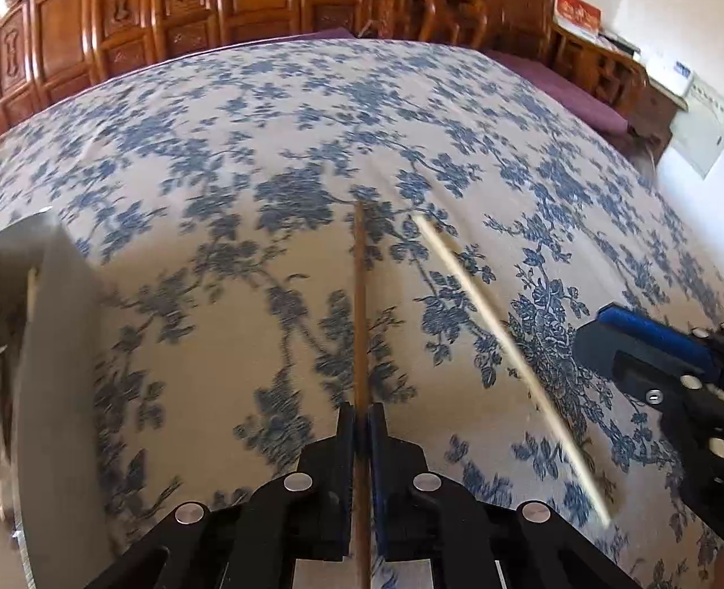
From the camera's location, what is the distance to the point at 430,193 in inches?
8.71

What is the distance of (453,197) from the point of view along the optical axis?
224 millimetres

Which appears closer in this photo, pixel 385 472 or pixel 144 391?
pixel 385 472

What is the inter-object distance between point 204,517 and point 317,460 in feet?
0.12

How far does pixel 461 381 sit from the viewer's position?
14.6cm

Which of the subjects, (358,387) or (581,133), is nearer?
(358,387)

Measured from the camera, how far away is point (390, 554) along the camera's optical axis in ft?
0.20

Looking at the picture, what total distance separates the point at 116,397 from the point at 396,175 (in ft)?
0.70

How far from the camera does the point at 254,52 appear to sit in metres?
0.43

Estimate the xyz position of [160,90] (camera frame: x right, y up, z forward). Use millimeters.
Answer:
(-256, 270, 341)

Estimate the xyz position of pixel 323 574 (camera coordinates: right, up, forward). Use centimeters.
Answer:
(-1.4, -9.9, 9.5)

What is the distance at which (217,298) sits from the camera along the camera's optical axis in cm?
16.1

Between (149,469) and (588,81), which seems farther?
(588,81)

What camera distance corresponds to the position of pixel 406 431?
0.13 m

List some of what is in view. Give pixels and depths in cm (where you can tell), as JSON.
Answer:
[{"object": "pale chopstick", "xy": [518, 362], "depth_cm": 15.4}, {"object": "dark chopstick", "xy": [360, 304], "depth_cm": 16.2}, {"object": "tray", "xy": [56, 372]}, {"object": "box", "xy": [56, 338]}]

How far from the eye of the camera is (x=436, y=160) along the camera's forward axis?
0.25 m

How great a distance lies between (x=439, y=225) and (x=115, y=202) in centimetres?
22.7

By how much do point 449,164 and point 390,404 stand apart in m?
0.19
